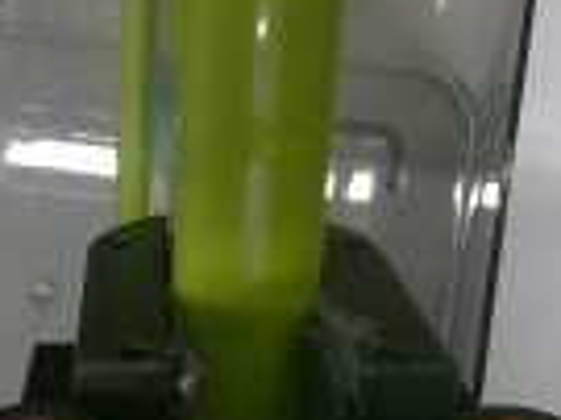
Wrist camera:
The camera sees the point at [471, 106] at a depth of 259 mm.
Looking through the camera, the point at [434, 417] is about 78 mm away.
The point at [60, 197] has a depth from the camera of 264 mm.
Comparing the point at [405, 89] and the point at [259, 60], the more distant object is the point at [405, 89].
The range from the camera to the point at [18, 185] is 267 mm.
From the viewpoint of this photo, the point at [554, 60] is 260 mm away.
